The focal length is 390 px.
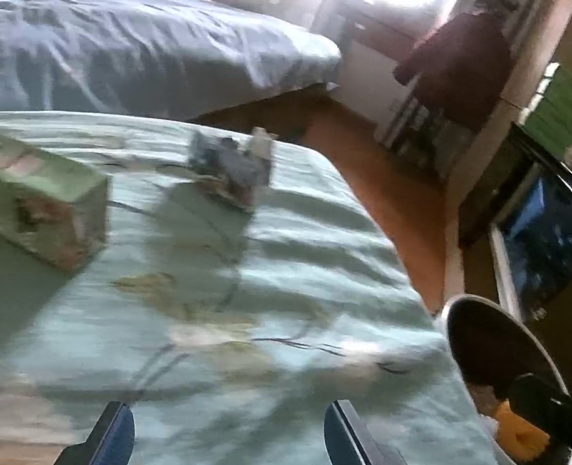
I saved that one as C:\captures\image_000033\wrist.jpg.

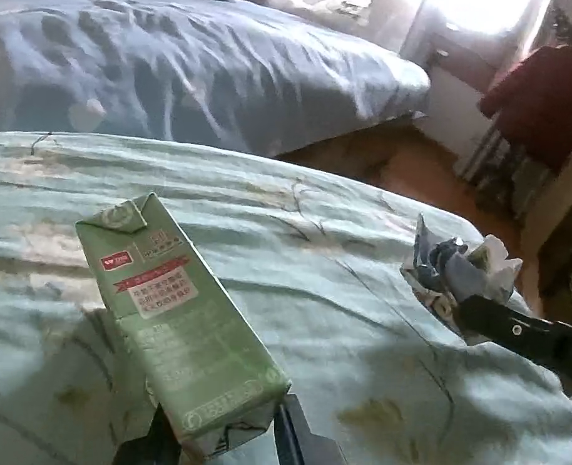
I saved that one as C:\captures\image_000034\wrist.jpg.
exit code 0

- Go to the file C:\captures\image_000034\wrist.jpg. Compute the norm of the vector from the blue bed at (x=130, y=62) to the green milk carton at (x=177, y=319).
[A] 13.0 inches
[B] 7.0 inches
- A
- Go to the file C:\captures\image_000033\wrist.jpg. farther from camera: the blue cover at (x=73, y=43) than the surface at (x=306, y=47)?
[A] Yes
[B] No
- B
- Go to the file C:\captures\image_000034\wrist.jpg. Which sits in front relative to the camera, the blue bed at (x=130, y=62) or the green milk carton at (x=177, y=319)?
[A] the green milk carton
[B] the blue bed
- A
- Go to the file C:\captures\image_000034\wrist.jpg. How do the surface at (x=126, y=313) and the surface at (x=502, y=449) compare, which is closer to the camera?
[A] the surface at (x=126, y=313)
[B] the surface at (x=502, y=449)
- A
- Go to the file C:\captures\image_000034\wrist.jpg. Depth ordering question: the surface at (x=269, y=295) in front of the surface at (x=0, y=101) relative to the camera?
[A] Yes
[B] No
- A
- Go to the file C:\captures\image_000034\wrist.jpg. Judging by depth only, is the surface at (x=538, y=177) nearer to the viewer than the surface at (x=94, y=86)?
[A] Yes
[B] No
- B
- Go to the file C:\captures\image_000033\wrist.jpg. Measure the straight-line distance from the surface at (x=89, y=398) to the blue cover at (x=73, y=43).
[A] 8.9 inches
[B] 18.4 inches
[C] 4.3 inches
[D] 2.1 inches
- B
